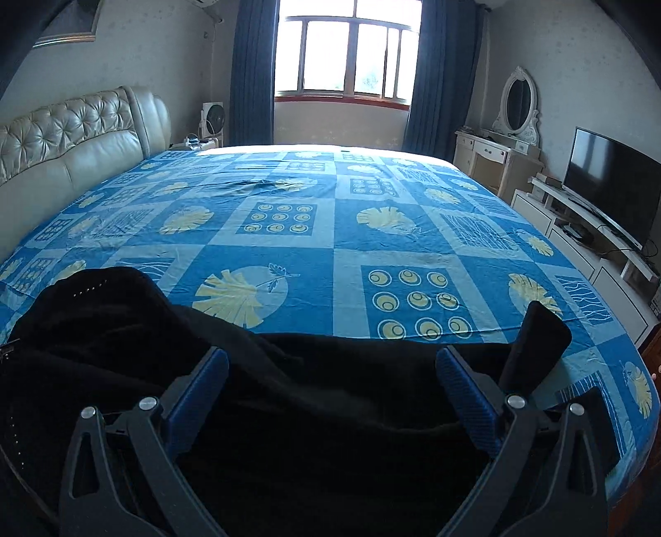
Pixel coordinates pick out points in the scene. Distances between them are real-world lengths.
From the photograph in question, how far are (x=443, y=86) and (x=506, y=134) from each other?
35.15 inches

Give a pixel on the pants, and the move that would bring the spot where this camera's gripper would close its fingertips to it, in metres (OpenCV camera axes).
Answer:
(288, 413), offset (-0.032, 0.058, 0.028)

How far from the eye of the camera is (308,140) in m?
2.65

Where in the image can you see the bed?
[339,248]

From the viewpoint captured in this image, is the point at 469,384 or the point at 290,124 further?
the point at 290,124

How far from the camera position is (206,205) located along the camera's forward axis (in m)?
0.54

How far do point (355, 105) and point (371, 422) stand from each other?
10.024 feet

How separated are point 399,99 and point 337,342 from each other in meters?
3.19

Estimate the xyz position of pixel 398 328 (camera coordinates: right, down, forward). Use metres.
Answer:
(0.075, 0.056, 0.279)

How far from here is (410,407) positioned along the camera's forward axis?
0.17 metres

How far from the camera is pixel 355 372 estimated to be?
0.20 m

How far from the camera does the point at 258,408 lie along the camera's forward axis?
0.520 feet

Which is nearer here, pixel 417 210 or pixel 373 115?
pixel 417 210

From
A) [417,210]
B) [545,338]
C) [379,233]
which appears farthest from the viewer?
[417,210]

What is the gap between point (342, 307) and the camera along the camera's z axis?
0.30 meters

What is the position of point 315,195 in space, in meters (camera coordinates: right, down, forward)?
(-0.043, -0.208, 0.609)

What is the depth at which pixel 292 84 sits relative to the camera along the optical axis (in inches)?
90.07

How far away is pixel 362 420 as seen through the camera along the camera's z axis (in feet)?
0.52

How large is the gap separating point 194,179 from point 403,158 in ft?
3.19
